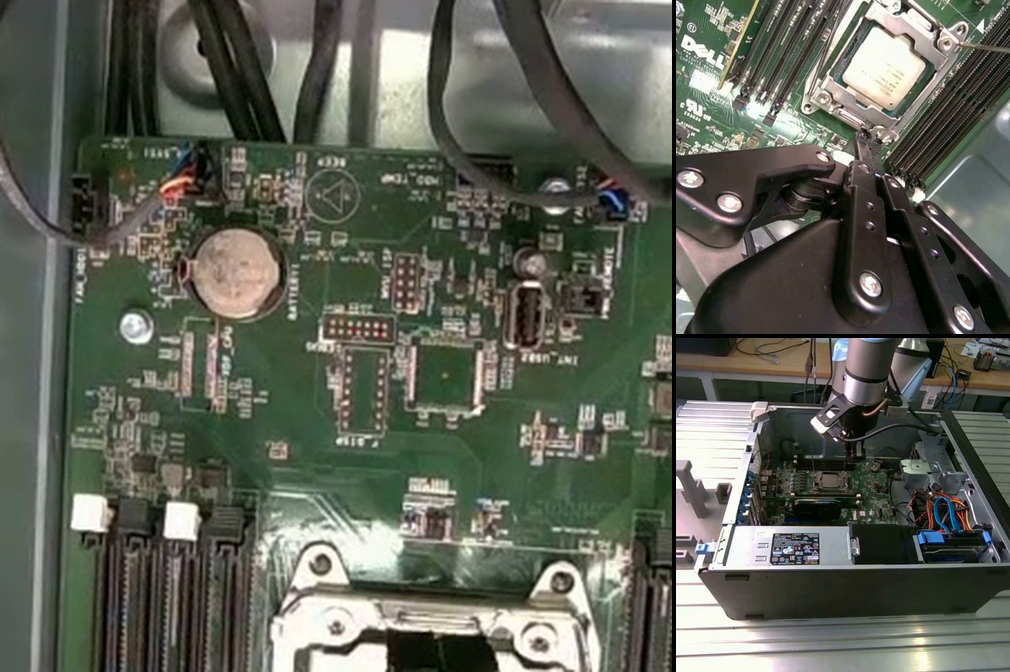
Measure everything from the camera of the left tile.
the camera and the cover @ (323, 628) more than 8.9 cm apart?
Yes
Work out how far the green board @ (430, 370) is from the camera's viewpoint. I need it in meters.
0.201 m
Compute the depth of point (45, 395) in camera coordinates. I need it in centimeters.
20.5 cm
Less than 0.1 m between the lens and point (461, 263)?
No
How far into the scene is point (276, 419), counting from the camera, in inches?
8.1 in
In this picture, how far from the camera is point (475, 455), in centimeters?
20.1 cm
